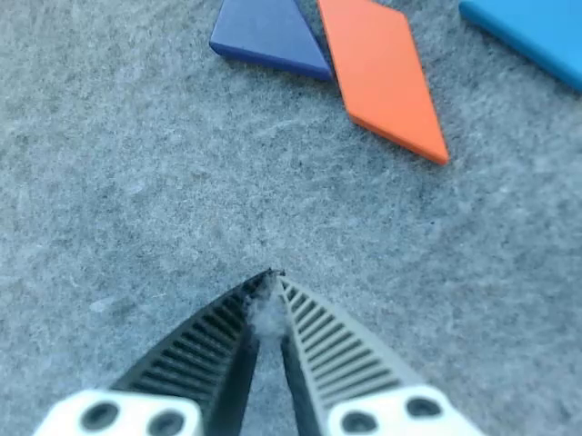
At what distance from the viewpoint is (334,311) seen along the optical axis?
0.104 meters

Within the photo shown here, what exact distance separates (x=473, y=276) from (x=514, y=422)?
0.043m

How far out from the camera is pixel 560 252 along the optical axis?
0.387ft

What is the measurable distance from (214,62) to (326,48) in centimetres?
4.3

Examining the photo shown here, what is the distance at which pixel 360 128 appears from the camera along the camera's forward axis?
0.450 feet

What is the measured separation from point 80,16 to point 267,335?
6.19 inches

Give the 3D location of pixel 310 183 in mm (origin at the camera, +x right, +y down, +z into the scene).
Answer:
(7, -12, 140)

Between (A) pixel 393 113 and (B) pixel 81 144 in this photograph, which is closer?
(A) pixel 393 113

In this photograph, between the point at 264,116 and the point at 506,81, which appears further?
the point at 264,116

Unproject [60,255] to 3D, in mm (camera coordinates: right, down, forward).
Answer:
(-93, 15, 167)

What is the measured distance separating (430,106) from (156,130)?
10.0 cm

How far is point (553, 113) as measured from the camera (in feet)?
0.400

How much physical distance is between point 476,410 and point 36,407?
0.164 metres

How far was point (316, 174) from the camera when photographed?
0.460 feet

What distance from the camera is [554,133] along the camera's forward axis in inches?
4.77

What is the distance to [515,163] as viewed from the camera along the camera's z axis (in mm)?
123

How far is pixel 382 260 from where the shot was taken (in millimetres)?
132

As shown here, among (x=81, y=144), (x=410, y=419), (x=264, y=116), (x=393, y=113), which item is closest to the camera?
(x=410, y=419)

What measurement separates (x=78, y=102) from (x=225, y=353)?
13.2 cm

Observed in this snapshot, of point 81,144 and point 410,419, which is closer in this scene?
point 410,419

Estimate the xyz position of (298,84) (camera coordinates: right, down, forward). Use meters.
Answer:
(0.003, -0.048, 0.144)

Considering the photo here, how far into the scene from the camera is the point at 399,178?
13.2 centimetres

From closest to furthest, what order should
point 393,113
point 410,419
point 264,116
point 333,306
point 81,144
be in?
point 410,419
point 333,306
point 393,113
point 264,116
point 81,144
